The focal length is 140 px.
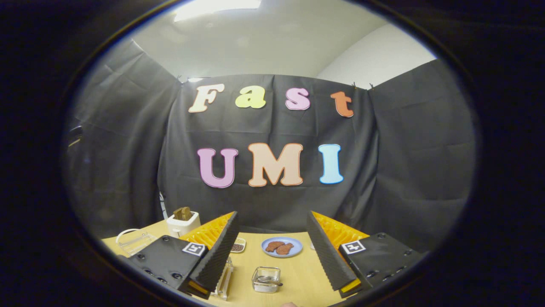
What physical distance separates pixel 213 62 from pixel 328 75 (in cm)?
207.6

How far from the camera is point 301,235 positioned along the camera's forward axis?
2.323ft

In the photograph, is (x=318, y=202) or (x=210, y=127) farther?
(x=210, y=127)

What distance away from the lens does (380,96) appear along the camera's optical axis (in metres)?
0.86

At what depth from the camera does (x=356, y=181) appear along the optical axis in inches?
34.87

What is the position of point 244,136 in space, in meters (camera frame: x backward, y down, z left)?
(-0.965, -0.186, 0.220)

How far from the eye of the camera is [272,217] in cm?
87.1

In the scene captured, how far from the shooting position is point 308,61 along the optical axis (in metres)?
1.93

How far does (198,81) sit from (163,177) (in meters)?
1.14

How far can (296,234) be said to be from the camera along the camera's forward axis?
72.1 cm

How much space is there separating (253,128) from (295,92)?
1.699 feet

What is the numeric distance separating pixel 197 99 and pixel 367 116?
5.023 feet

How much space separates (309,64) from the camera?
200.7 cm

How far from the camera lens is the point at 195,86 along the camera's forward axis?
1.06 m

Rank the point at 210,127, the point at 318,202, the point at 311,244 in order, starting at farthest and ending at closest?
the point at 210,127 → the point at 318,202 → the point at 311,244

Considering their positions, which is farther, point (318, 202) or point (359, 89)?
point (359, 89)

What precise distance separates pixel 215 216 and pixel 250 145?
2.108ft

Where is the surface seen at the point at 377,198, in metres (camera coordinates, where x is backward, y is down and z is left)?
(-0.817, 0.350, -0.782)

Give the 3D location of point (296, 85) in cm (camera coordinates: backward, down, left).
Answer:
(-106.8, -74.2, -19.0)

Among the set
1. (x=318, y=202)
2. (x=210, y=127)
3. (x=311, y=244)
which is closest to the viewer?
(x=311, y=244)

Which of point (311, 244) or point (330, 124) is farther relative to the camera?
point (330, 124)

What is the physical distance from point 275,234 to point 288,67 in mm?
2889

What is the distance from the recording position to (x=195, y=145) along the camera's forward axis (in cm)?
94.3
